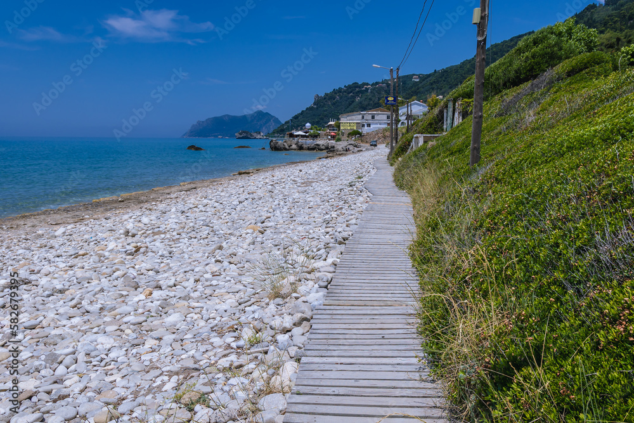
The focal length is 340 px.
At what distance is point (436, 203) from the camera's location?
7.07 metres

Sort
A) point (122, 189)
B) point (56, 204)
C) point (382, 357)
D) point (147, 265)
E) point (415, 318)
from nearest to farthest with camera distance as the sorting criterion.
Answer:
point (382, 357) → point (415, 318) → point (147, 265) → point (56, 204) → point (122, 189)

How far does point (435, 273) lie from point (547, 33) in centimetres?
1637

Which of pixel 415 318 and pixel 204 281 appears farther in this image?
pixel 204 281

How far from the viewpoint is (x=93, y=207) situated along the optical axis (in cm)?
1683

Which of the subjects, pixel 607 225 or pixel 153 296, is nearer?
pixel 607 225

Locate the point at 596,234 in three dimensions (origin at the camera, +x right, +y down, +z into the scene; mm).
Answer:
(2429, 198, 2979)

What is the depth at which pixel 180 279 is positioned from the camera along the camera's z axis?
21.2ft

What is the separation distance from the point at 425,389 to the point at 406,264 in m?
2.70

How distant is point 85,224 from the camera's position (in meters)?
12.8

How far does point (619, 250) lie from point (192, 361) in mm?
4183

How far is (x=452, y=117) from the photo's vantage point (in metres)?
20.3

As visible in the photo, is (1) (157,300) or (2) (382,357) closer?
(2) (382,357)

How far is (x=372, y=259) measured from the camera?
18.8 ft

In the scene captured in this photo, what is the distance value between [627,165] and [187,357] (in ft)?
16.9

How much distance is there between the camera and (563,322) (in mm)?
2539

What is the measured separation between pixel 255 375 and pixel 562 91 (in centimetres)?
1123

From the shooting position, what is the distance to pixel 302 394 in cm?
295

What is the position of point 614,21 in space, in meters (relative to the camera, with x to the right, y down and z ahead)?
(23.16, -14.75, 26.70)

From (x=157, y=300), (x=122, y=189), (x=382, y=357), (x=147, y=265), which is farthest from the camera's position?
(x=122, y=189)

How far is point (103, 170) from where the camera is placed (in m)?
37.1

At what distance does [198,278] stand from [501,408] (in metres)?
5.42

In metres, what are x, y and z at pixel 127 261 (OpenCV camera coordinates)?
(-4.35, 1.15, 7.89)
